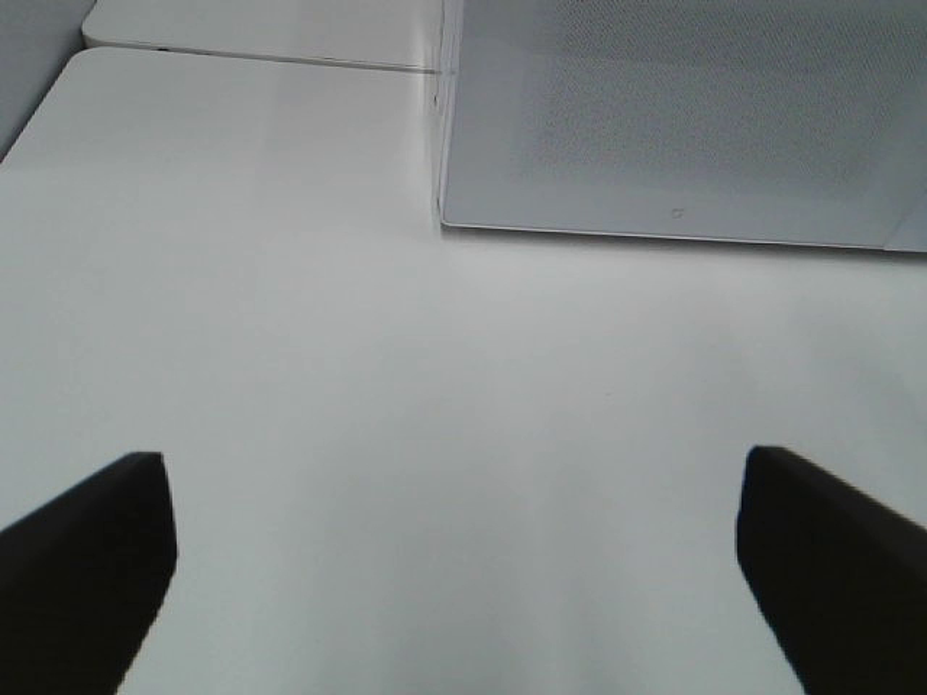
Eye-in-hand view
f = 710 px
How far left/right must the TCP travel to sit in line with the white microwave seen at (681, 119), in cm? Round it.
From here, 15 cm right.

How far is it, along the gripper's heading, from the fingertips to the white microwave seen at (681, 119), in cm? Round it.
Around 37 cm forward.

